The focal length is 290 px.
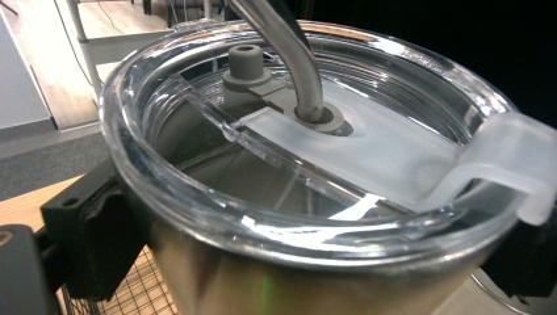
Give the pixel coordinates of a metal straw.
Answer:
(289,59)

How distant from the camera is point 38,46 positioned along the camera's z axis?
7.487ft

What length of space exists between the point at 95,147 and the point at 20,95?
41.3 centimetres

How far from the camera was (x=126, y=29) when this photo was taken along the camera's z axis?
217.2 cm

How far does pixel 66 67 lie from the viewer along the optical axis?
6.683 ft

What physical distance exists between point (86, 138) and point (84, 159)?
179 mm

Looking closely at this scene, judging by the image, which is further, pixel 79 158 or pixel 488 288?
pixel 79 158

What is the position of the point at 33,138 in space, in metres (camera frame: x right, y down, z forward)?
(-1.199, -0.091, 1.388)

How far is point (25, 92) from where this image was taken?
1.347m

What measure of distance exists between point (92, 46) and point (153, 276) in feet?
5.356

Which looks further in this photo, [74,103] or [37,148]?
[74,103]

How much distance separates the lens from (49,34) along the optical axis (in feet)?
8.111

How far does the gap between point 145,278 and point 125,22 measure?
101.31 inches

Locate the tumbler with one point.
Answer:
(315,197)

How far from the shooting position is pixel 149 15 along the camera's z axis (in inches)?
102.21

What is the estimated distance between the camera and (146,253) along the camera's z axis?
1.061 ft

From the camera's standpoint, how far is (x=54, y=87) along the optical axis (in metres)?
1.811

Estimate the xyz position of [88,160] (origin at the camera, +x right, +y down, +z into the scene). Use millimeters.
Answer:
(-871, 18, 1305)

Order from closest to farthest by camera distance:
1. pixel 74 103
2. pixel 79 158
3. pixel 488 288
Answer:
pixel 488 288 < pixel 79 158 < pixel 74 103
